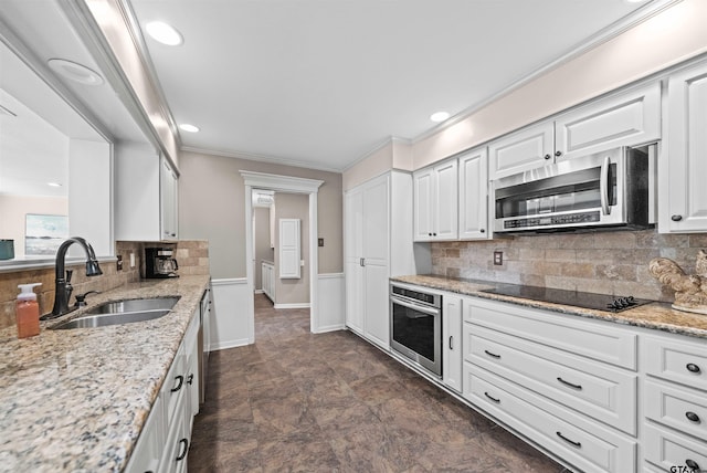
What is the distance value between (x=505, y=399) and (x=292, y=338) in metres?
2.73

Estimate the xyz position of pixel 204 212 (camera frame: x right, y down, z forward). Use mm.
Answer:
(-1840, -294, 3510)

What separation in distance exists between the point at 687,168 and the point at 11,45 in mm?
2959

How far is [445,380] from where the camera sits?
2.40 m

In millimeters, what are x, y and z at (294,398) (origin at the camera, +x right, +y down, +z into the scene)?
(-494, 1354, 2371)

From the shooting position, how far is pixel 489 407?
2.01 m

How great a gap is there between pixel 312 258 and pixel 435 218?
1989mm

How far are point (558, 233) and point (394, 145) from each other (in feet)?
5.99

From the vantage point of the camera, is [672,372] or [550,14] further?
[550,14]

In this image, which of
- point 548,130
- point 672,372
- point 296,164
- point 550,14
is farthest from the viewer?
point 296,164

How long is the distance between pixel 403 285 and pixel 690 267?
6.41ft

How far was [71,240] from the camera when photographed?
1.38 m

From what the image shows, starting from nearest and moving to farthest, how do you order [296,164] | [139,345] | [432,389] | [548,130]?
[139,345], [548,130], [432,389], [296,164]

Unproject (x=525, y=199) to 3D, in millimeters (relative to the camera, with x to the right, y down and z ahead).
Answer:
(1275, -275, 2104)

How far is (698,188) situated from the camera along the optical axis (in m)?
1.37

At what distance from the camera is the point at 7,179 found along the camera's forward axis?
4.13 feet

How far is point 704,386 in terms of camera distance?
3.82 ft

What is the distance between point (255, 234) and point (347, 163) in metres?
3.91

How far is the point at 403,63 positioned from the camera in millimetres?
1920

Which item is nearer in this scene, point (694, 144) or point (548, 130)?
point (694, 144)

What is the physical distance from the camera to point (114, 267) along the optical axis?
230 cm

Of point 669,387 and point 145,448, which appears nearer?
point 145,448

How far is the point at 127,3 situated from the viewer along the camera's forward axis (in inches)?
54.7
